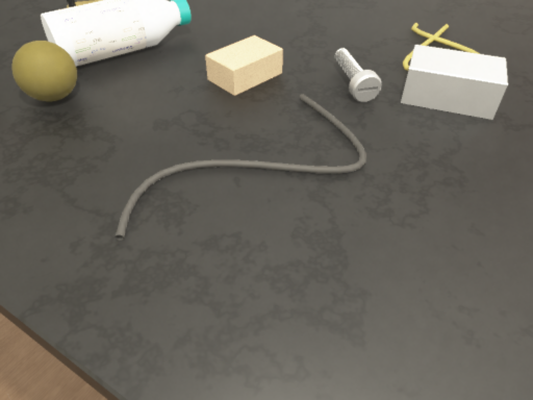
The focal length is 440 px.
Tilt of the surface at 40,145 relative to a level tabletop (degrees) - 0 degrees
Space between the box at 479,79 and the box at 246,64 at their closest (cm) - 13.1 cm
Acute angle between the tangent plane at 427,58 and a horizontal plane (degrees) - 0 degrees
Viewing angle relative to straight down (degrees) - 46 degrees
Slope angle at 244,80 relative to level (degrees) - 90 degrees
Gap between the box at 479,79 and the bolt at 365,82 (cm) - 2.2 cm
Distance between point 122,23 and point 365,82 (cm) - 26.8 cm
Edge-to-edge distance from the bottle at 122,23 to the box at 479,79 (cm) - 26.1 cm
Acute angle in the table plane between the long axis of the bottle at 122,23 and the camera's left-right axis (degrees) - 34 degrees
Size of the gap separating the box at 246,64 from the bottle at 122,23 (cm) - 8.7 cm
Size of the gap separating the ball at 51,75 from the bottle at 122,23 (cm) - 1.0 cm
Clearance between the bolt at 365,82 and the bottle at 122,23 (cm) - 18.2 cm
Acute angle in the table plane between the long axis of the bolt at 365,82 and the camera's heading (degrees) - 14 degrees
